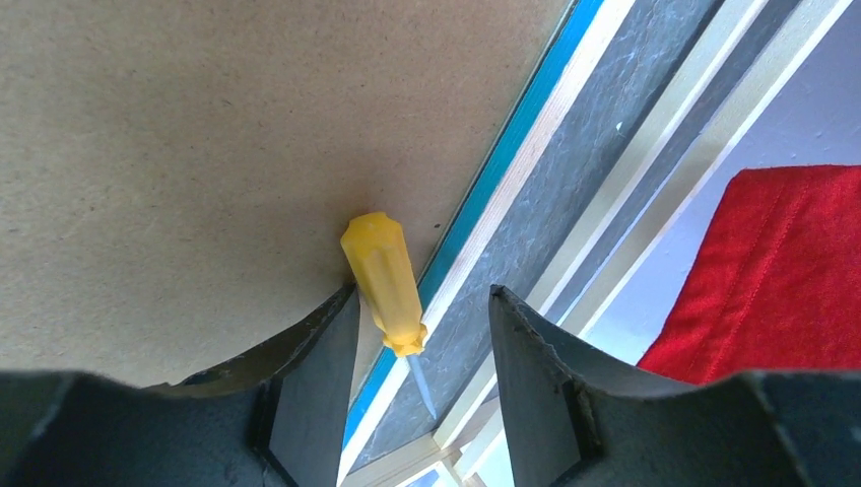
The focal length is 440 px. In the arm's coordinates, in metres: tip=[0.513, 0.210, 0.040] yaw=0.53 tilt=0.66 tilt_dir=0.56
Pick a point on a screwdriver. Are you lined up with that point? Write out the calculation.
Screwdriver: at (372, 240)
Spot straight below the gripper: (423, 294)
Error right in the picture ≈ -0.013 m
Error up in the picture ≈ 0.033 m
Picture right, in the arm's axes = (cos(yaw), sin(yaw)) = (cos(0.53), sin(0.53)) = (0.863, 0.506)
Picture up, in the arm's axes = (-sin(yaw), cos(yaw)) = (-0.506, 0.863)
Move = error right × picture right + error up × picture up = -0.013 × (0.863, 0.506) + 0.033 × (-0.506, 0.863) = (-0.028, 0.022) m
Goal = tip + move = (0.513, 0.210) + (-0.028, 0.022) = (0.485, 0.232) m
Length of the move = √((-0.028)² + 0.022²) = 0.036 m
Lined up (within 0.02 m)? 0.036 ≥ 0.02, so no
